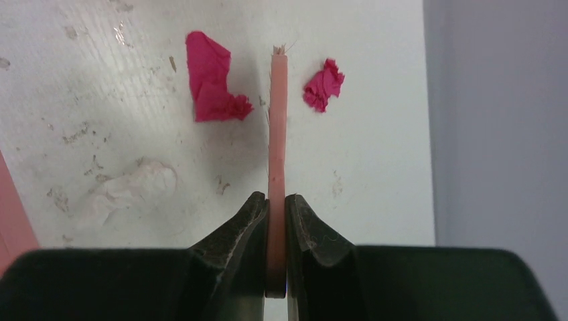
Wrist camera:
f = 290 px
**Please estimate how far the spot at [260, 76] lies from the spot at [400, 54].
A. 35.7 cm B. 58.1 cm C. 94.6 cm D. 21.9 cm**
D.

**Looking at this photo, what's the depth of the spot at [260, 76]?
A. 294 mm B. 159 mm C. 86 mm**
A.

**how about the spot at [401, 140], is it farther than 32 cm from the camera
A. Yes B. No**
A.

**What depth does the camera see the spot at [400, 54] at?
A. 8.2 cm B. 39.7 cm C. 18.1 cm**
B.

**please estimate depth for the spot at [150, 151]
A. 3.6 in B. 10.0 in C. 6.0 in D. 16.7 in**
B.

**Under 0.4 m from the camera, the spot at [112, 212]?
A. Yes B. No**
A.

